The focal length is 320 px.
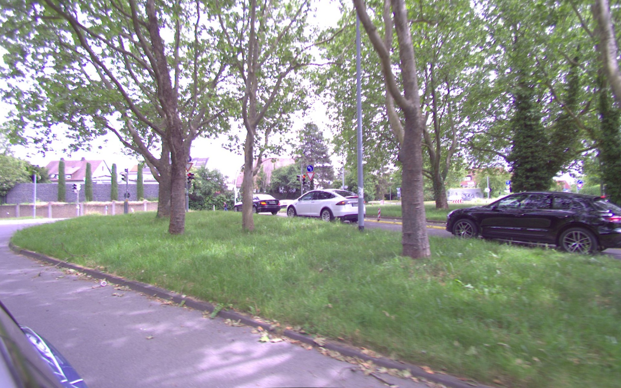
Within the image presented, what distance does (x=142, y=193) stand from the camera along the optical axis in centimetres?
4844

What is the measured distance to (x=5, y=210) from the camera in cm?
4345

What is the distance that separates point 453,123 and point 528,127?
4.61 m

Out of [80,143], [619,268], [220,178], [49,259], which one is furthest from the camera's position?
[220,178]

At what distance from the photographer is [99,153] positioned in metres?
20.7

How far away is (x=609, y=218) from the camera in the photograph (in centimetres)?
757

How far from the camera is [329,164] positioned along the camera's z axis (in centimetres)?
5493

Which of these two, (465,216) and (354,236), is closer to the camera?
(354,236)

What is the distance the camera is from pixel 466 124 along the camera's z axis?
91.3ft

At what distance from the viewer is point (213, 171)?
49.4 m

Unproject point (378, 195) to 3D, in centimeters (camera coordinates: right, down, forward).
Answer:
(1662, 49, 7403)

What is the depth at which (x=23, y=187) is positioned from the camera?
46.6 metres

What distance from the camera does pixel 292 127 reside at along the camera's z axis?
14802 mm

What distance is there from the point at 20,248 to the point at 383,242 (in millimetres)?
9649

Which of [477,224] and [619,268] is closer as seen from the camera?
[619,268]

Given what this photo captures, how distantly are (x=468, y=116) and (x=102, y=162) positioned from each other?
8009 cm

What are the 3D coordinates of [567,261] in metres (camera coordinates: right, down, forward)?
(4.98, 1.27, 6.13)

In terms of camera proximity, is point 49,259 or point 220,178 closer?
point 49,259

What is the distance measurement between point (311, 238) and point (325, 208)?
19.5 feet

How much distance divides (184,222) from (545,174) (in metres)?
21.9

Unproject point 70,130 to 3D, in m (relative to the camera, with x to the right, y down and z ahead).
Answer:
(-14.51, -3.75, 19.87)

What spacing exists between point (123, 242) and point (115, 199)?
1800 inches

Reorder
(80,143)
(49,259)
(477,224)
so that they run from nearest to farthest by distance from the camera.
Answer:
(49,259) < (477,224) < (80,143)
